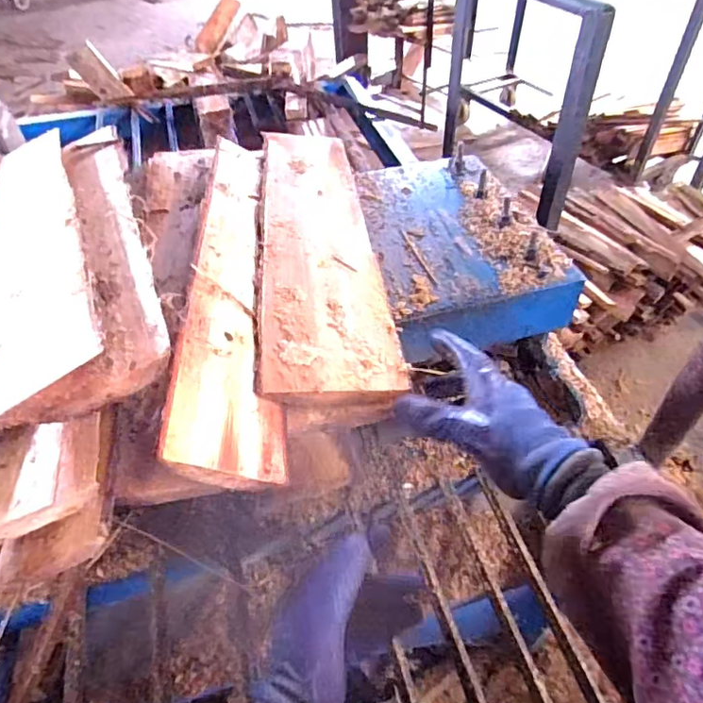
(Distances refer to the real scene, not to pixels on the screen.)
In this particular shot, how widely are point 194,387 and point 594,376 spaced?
1.81m

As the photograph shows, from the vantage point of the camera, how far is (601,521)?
1.148ft

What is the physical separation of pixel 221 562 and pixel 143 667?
6.01 inches

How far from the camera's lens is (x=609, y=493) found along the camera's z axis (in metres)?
0.34

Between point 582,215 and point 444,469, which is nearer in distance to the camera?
point 444,469

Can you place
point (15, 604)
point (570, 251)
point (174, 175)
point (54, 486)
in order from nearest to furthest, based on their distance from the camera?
point (54, 486) → point (15, 604) → point (174, 175) → point (570, 251)

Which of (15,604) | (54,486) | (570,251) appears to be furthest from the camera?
(570,251)

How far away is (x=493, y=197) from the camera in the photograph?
0.74 meters

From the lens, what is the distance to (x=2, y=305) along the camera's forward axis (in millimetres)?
486

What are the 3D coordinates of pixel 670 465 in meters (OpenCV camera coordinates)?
(0.974, 0.348, 1.645)

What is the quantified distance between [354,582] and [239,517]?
0.22m

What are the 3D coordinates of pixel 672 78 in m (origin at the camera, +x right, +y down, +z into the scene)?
(1.351, -1.148, 2.252)

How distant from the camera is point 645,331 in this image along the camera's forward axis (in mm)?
1675

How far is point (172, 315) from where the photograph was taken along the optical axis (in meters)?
0.45

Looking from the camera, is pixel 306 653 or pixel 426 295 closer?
pixel 306 653

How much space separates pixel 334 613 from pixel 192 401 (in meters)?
0.19

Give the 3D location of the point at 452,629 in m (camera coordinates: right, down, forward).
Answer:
(0.095, 0.260, 0.513)

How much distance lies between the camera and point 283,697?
14.27 inches

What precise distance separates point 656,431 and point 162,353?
514 mm

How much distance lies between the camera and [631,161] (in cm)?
241.7

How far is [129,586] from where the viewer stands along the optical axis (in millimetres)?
577

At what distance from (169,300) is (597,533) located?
1.195ft
